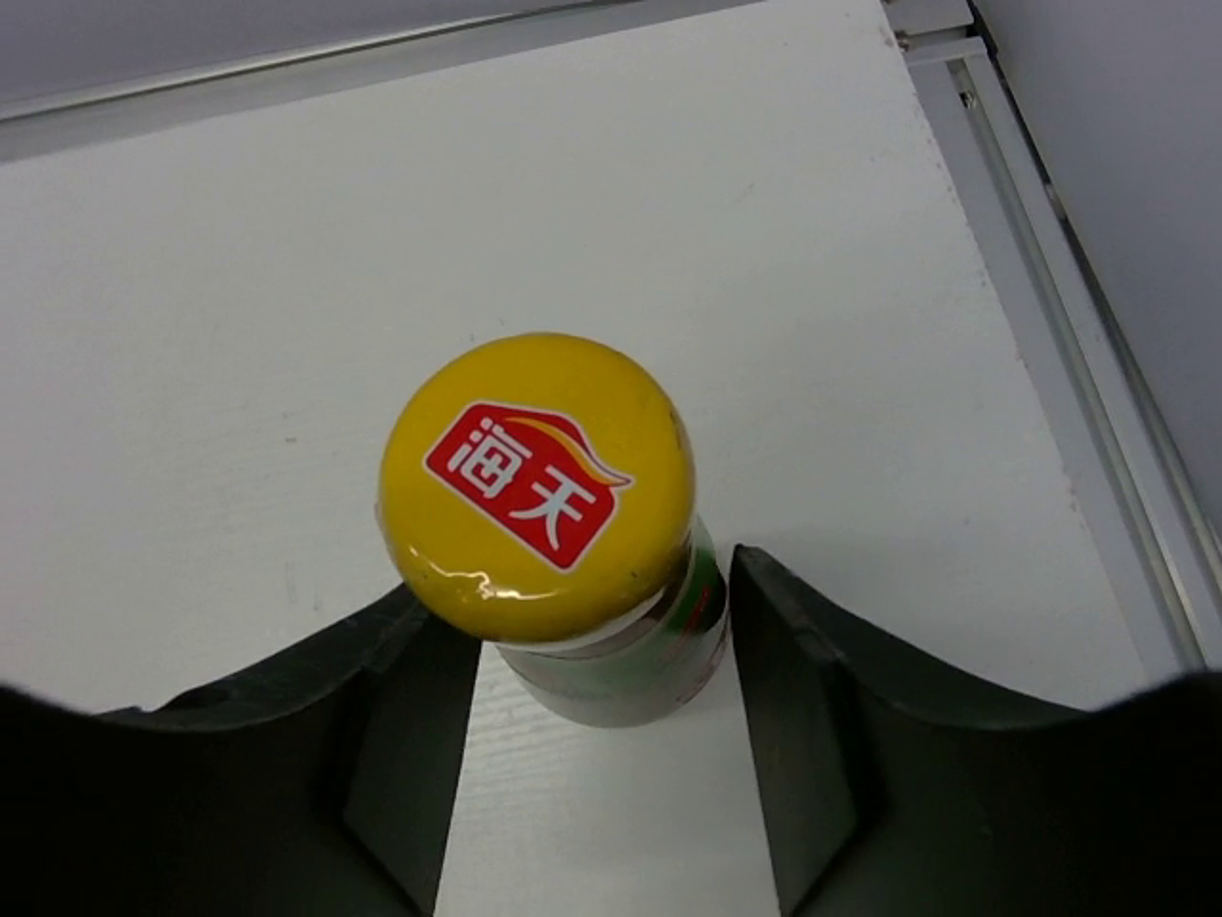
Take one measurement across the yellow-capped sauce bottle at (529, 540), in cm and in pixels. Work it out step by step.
True size: about 2.8 cm
Opposite edges: (401, 573), (694, 500)
Apparent size = sqrt((694 - 401)^2 + (573 - 500)^2) = 302 px
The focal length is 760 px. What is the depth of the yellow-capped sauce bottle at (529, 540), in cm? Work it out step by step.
Depth = focal length * true size / apparent size = 760 * 2.8 / 302 = 7.0 cm
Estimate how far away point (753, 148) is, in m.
0.310
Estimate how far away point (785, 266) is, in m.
0.291
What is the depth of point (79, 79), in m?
0.364
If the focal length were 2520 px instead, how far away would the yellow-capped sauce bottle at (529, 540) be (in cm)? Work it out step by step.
Depth = focal length * true size / apparent size = 2520 * 2.8 / 302 = 23.4 cm
